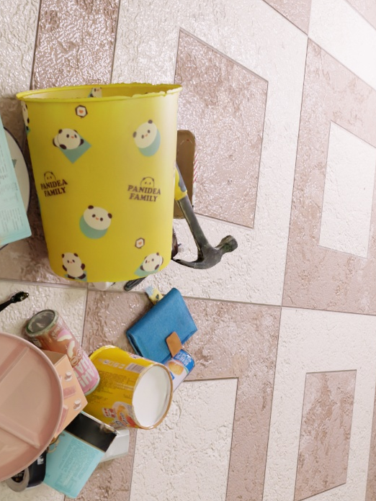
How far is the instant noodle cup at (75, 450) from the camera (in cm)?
101.2
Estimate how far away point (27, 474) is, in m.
0.946
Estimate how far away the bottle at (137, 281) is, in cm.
114.2
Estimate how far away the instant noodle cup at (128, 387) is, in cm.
109.7
